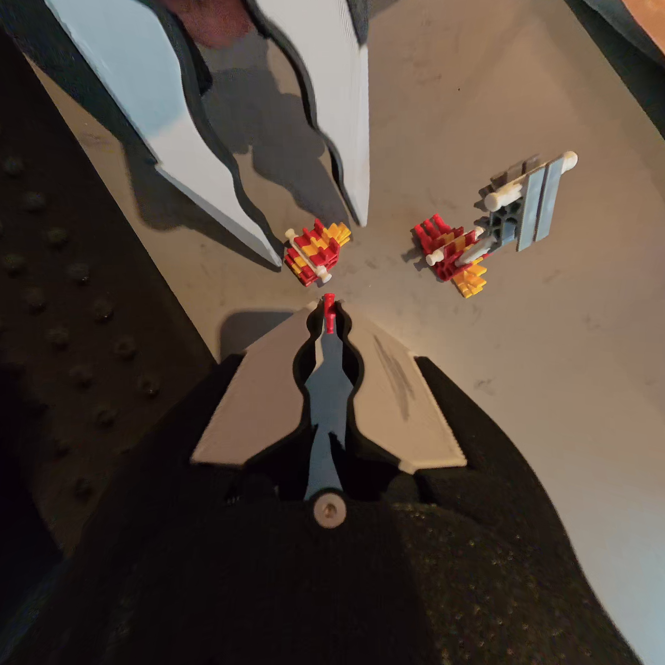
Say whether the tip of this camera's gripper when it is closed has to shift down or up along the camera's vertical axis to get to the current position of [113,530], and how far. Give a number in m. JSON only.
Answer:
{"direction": "down", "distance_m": 0.052}

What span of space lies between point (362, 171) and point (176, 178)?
74 mm

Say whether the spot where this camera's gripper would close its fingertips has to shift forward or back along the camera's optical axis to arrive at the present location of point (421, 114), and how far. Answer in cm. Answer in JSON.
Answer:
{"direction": "forward", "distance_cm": 2.2}

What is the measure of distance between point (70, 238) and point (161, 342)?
6.8 cm

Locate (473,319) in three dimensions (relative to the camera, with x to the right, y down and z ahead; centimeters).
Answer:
(8.2, -0.7, 16.1)

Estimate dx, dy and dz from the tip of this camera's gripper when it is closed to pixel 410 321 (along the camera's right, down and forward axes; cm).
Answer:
(4.4, 0.9, 0.8)

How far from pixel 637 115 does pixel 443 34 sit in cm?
13.4

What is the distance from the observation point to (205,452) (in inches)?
2.57

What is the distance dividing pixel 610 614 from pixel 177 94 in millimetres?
301

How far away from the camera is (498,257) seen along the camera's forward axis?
0.543ft

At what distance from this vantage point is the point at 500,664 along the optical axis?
36mm

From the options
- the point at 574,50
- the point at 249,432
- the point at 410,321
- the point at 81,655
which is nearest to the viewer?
the point at 81,655

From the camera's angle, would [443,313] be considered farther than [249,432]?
Yes

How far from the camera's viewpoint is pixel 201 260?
160mm

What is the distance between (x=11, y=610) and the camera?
156 millimetres

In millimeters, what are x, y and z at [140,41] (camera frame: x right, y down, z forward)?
(-55, -83, 80)

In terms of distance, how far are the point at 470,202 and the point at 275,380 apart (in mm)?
161

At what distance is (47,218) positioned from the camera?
0.138m

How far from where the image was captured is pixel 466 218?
0.168 metres

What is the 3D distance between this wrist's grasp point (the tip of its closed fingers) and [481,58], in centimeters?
18.9

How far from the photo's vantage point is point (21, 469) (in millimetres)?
128

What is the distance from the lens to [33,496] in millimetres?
127

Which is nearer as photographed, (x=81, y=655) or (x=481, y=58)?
(x=81, y=655)

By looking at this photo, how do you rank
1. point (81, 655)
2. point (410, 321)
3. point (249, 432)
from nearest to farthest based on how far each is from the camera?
point (81, 655) < point (249, 432) < point (410, 321)

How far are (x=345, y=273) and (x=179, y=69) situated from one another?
0.105 m

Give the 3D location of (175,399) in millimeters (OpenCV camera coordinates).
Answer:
(-75, 32, 132)

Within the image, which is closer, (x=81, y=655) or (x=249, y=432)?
(x=81, y=655)
